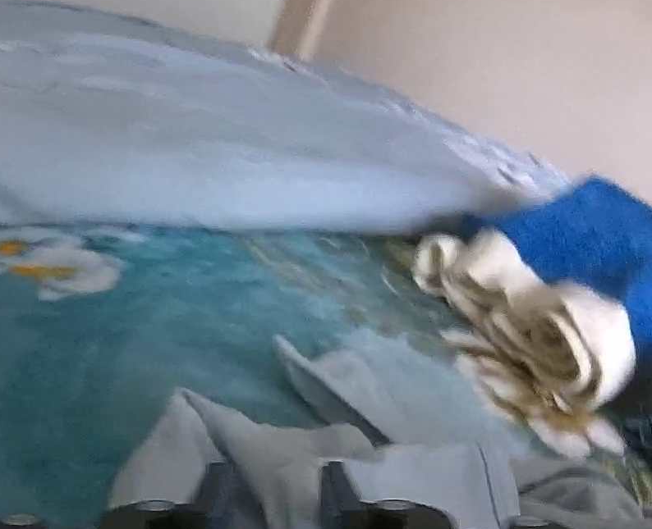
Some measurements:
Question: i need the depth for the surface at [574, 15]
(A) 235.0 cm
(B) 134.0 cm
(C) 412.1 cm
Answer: (A) 235.0 cm

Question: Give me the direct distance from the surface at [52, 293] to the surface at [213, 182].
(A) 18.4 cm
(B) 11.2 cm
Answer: (A) 18.4 cm

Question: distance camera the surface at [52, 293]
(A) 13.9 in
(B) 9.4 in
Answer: (A) 13.9 in

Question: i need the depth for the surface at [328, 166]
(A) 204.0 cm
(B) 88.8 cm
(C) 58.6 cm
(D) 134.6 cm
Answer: (C) 58.6 cm

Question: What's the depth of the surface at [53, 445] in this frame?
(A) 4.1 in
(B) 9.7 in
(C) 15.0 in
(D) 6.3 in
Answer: (B) 9.7 in

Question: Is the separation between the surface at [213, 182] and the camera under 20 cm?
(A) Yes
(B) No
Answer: (B) No

